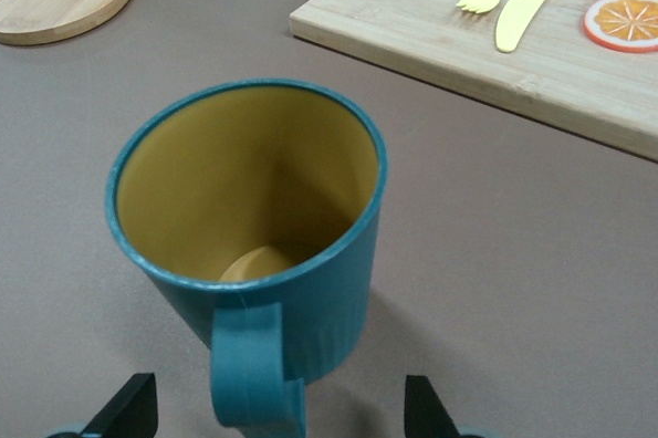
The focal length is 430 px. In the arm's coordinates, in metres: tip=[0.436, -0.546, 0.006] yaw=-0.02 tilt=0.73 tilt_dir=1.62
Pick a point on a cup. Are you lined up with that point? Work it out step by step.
Cup: at (326, 300)
Where the gripper would land if lowered straight down: (280, 400)
Gap right in the picture ~ 0.021 m
Gap up in the picture ~ 0.008 m
Picture right, in the arm's axes = (cos(yaw), sin(yaw)) = (cos(-0.02), sin(-0.02)) = (1.000, -0.020)
Picture up, in the arm's axes = (-sin(yaw), cos(yaw)) = (0.020, 1.000)
Move = gap right * picture right + gap up * picture up = 0.021 * (1.000, -0.020) + 0.008 * (0.020, 1.000) = (0.021, 0.008) m
Goal = tip + move = (0.436, -0.546) + (0.021, 0.008) = (0.457, -0.538) m
Distance to move = sqrt(0.021**2 + 0.008**2) = 0.022 m
Lined up (within 0.02 m)? 0.022 >= 0.02, so no
